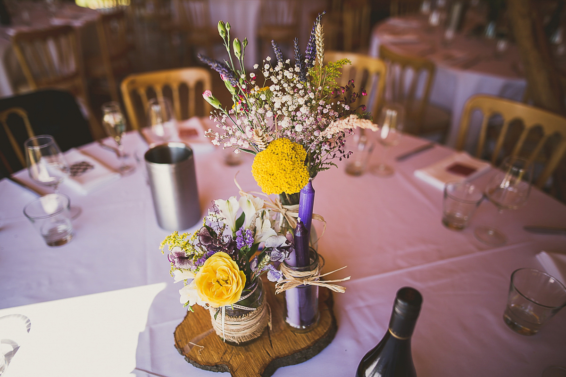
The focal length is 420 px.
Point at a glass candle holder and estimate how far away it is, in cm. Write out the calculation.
Pixel: (302, 299)
Edges: (299, 331), (311, 247)
Span in the image = sqrt((311 - 299)^2 + (331 - 247)^2) = 85 px
Actual span: about 12.7 cm
Depth = focal length * actual span / span in the image = 420 * 12.7 / 85 = 62.8 cm
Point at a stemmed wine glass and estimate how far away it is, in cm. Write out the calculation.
Pixel: (506, 194)
Edges: (486, 243), (521, 157)
Span in the image = sqrt((521 - 486)^2 + (243 - 157)^2) = 93 px
Actual span: about 19.6 cm
Depth = focal length * actual span / span in the image = 420 * 19.6 / 93 = 88.5 cm
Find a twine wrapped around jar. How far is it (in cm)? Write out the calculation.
Pixel: (242, 321)
Edges: (214, 331), (269, 307)
Span in the image = sqrt((269 - 214)^2 + (331 - 307)^2) = 60 px
Actual span: about 8.7 cm
Depth = focal length * actual span / span in the image = 420 * 8.7 / 60 = 60.9 cm
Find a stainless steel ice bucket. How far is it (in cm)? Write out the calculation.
Pixel: (173, 185)
Edges: (166, 143), (180, 229)
Span in the image = sqrt((180 - 166)^2 + (229 - 143)^2) = 87 px
Actual span: about 16.9 cm
Depth = focal length * actual span / span in the image = 420 * 16.9 / 87 = 81.6 cm
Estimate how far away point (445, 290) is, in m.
0.746
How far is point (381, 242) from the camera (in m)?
0.845
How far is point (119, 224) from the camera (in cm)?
87.3
